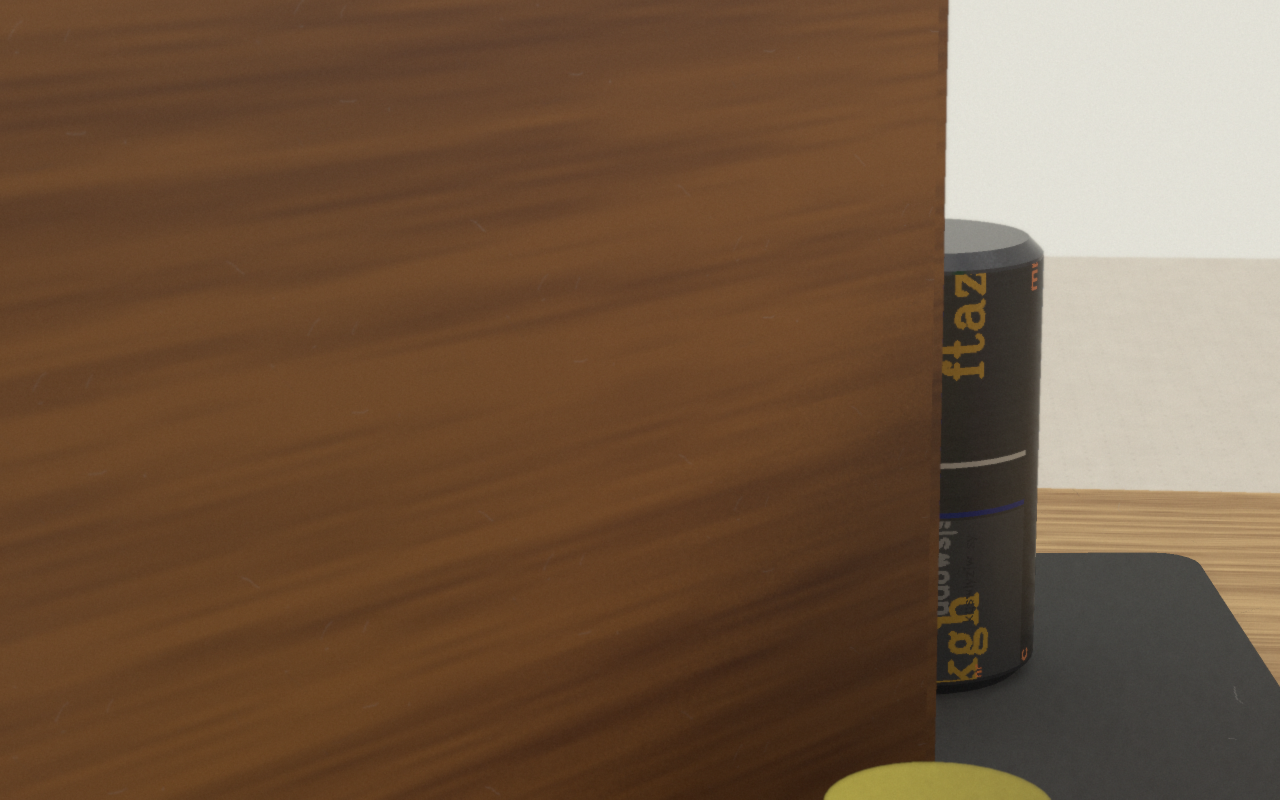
how much further back is the surface at x=831, y=606 compared to the surface at x=65, y=692
(Unit: centimetres) Format: JSON Answer: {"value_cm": 14.6}
At what distance from the camera does the surface at x=829, y=426 appear, in centimetres? Format: JSON Answer: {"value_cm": 54.9}
Depth reading at the surface at x=500, y=105, in centimetres? Format: JSON Answer: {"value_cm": 46.4}
What is the depth value of the surface at x=211, y=275, in centimetres? Format: JSON Answer: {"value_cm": 42.2}
